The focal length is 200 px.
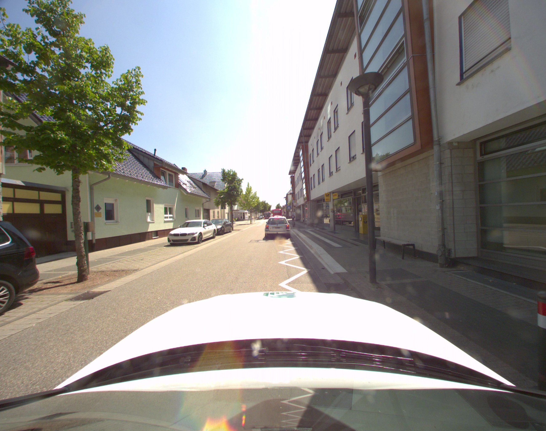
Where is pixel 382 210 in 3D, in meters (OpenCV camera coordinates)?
(4.21, -0.15, 8.13)

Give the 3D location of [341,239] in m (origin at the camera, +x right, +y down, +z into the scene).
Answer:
(3.37, 1.31, 10.68)

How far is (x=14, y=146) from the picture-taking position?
171 inches

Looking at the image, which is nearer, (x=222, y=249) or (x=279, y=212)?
(x=222, y=249)

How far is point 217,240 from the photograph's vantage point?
1424 cm

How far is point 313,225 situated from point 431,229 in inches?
757

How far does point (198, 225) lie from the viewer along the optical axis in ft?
44.7

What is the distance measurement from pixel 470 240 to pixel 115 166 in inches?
390

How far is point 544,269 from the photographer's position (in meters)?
3.78

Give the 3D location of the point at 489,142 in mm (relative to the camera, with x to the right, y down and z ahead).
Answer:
(5076, -1696, 4888)

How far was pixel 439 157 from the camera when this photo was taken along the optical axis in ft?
17.0

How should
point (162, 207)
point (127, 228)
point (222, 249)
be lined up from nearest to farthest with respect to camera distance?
point (222, 249) → point (127, 228) → point (162, 207)

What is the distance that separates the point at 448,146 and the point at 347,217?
1143cm

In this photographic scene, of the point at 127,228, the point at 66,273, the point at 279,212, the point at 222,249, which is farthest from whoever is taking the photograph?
the point at 279,212

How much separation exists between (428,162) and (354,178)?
5.36 meters

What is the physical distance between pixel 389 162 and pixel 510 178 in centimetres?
286

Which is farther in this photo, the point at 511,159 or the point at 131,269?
the point at 131,269

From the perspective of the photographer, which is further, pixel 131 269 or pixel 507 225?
pixel 131 269

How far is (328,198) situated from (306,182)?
9.22 metres

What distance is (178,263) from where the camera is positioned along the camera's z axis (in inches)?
277

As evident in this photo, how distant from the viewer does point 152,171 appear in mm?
16158

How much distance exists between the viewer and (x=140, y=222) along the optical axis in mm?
14091

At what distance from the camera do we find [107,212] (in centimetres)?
1166
